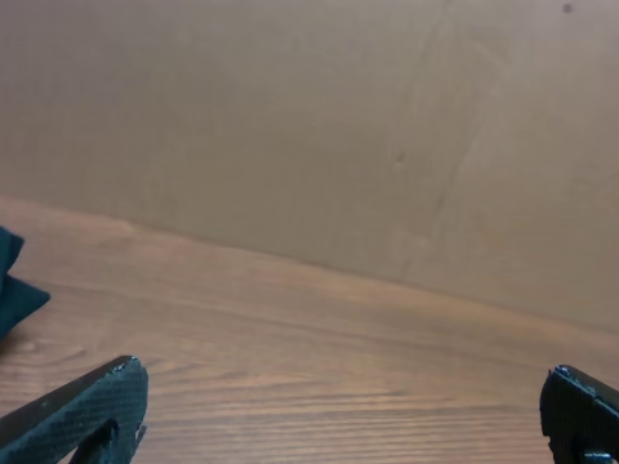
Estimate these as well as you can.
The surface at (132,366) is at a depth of 9 centimetres.
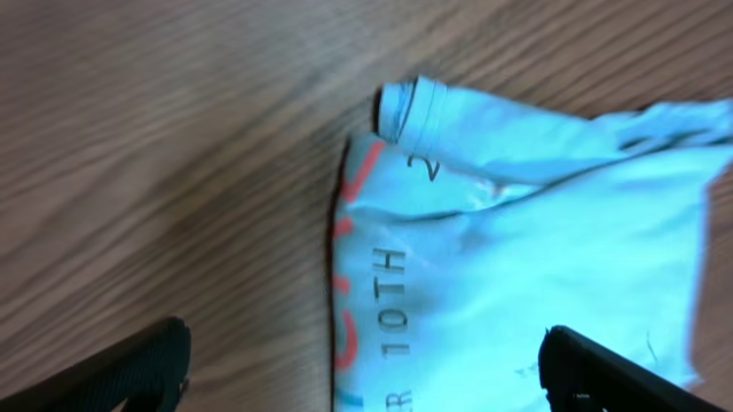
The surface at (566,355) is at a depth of 8 centimetres.
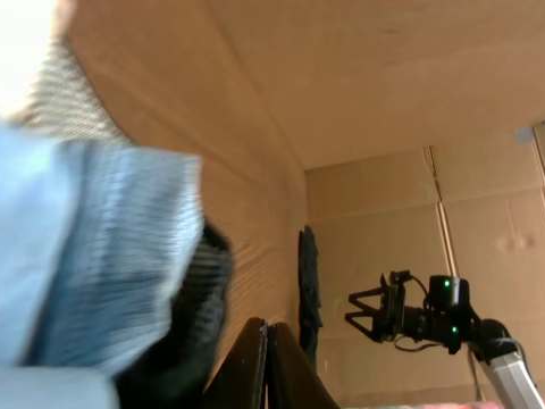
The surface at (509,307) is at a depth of 108 centimetres.
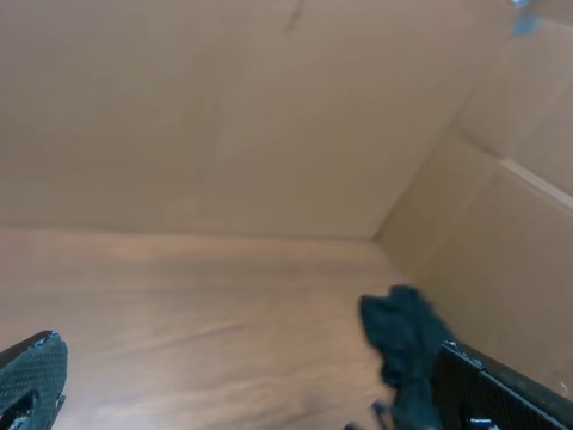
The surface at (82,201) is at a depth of 72 centimetres.
